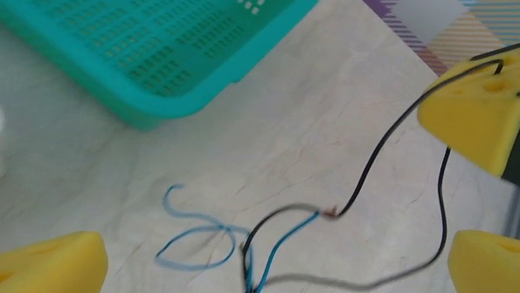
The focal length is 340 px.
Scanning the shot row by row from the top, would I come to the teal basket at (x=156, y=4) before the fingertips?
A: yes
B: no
A

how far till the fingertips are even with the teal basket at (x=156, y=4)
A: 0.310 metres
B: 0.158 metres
A

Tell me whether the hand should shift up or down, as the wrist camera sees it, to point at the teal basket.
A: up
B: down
A

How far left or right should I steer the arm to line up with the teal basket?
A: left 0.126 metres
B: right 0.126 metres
A

